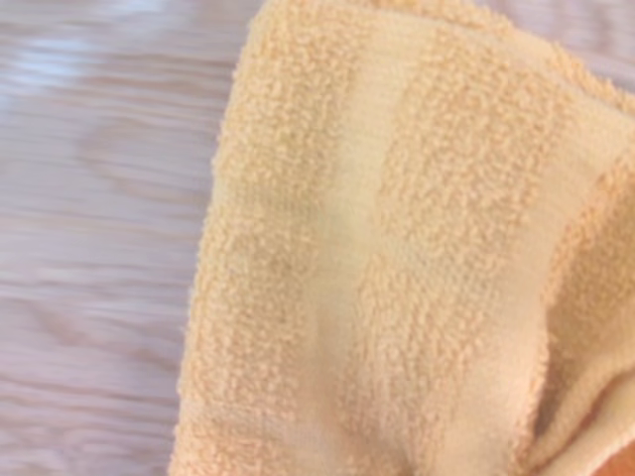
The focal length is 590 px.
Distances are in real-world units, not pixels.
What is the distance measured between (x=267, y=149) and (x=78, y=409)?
0.263 ft

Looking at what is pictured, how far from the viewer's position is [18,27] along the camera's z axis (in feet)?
0.525

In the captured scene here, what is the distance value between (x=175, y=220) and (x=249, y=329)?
3.8cm

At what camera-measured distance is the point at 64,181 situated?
6.10 inches

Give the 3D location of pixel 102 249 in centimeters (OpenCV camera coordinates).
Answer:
(-5.7, 0.2, 15.4)

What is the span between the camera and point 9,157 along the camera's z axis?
15.5 cm

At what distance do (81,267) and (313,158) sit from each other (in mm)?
66

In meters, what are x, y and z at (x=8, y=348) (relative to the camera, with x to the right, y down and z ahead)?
(-0.079, 0.027, 0.150)

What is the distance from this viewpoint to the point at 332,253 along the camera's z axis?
0.467 ft

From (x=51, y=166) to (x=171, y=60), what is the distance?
42 millimetres

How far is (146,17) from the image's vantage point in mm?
163

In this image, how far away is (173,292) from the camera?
0.154 m

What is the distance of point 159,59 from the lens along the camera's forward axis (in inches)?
6.36

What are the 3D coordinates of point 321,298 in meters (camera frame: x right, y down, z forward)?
(-0.001, 0.014, 0.142)

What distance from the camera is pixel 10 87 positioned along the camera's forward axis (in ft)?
0.517

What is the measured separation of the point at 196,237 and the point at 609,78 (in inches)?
4.82

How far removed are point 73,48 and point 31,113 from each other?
2.1 cm

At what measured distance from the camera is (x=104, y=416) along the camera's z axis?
0.150 m
